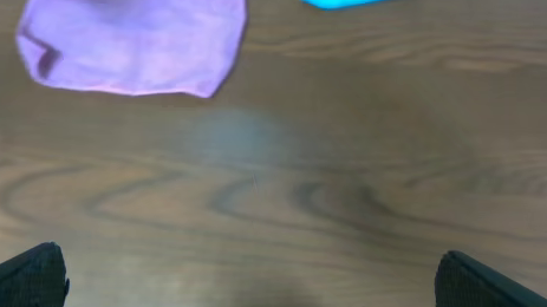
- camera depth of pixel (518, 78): 54.2 cm.
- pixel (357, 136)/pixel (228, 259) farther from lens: Pixel (357, 136).
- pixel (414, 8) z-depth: 57.7 cm.
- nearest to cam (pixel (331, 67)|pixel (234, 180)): Pixel (234, 180).
